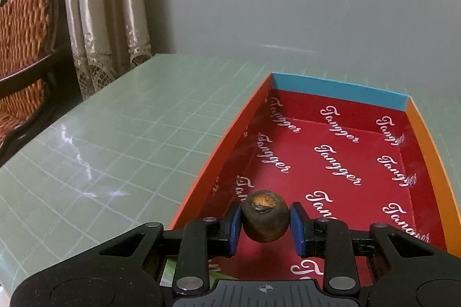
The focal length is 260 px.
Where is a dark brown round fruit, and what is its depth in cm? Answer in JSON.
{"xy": [265, 220], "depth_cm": 12.7}
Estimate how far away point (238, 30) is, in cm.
52.6
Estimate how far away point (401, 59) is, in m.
0.444
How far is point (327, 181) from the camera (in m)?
0.231
